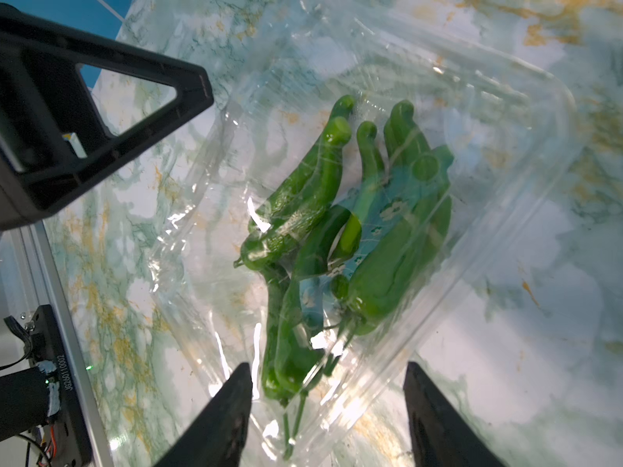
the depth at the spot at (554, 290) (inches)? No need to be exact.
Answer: Around 5 in.
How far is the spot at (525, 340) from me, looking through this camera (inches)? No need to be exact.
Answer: Approximately 5 in.
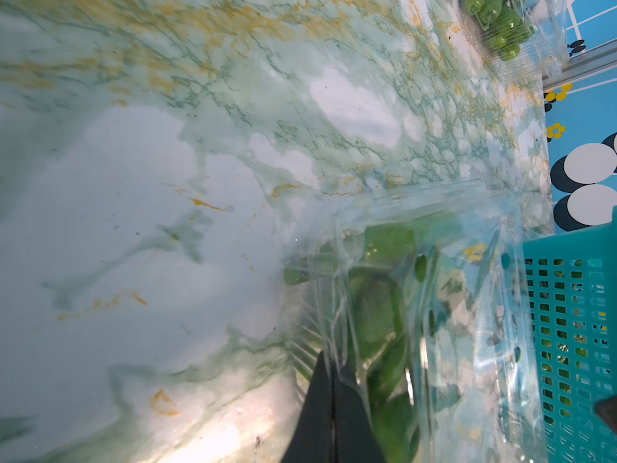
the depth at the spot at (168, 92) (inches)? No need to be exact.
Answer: Around 4 in.
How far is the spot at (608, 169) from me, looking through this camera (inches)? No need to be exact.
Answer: Approximately 18 in.
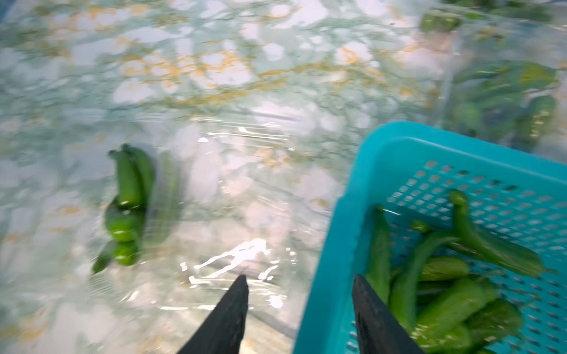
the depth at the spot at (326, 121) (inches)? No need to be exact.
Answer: Around 10 in.
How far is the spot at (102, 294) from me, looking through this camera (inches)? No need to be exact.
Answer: Approximately 8 in.
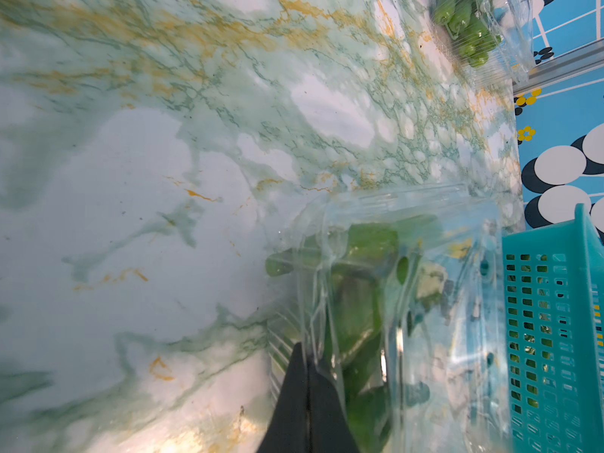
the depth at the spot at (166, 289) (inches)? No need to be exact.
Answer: Around 5 in.
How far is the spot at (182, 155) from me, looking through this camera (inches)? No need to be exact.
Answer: Approximately 5 in.
